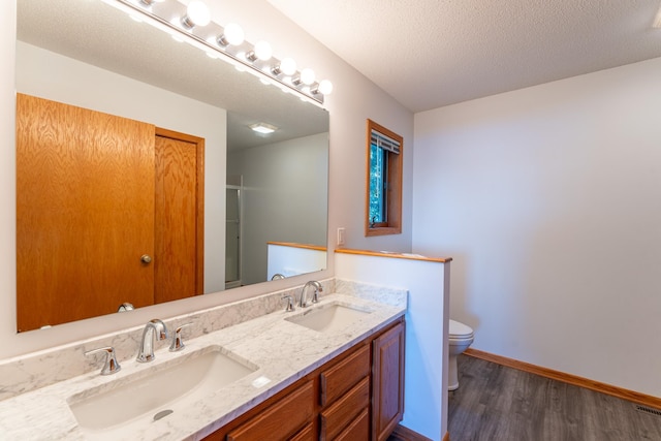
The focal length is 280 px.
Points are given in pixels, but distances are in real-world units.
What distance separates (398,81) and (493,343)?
8.17ft

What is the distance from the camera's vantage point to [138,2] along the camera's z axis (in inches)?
42.1

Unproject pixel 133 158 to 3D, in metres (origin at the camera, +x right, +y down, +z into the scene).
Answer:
(-0.74, -0.23, 1.07)

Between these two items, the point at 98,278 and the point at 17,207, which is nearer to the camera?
the point at 17,207

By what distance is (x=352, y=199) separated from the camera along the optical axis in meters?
2.14

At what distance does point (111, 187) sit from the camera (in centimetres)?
102

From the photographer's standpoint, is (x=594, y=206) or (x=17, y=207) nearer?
(x=17, y=207)

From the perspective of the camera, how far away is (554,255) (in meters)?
2.37

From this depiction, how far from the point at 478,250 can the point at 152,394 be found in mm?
2677

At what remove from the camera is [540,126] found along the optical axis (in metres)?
2.42

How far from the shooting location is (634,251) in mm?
2080

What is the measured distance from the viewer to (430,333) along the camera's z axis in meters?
1.59

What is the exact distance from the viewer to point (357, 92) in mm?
2207

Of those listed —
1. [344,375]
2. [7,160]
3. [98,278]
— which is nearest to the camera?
[7,160]

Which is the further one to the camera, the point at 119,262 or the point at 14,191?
the point at 119,262

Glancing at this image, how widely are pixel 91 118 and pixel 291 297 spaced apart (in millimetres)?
1167

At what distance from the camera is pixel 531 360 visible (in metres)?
2.46

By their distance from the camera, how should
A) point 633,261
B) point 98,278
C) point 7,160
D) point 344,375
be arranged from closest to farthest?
point 7,160, point 98,278, point 344,375, point 633,261

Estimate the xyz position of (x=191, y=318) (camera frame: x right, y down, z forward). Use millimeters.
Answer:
(-580, 410, 1188)

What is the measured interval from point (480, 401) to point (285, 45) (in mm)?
2698

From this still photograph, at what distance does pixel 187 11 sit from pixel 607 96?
288 cm

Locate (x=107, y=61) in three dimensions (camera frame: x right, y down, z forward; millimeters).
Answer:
(-779, -557, 997)

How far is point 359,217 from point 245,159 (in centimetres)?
106
